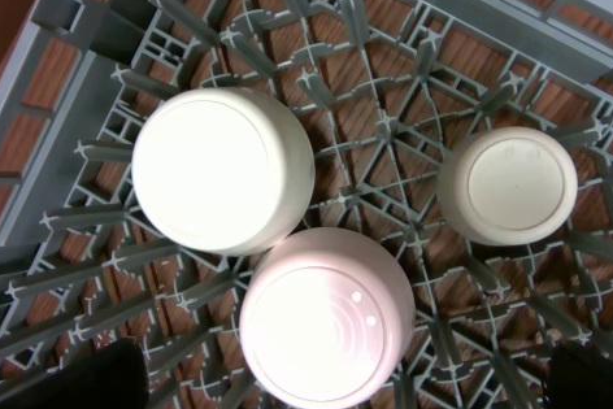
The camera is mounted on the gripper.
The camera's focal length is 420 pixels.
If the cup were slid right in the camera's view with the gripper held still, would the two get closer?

No.

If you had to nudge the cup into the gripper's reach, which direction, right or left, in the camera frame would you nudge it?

Left.

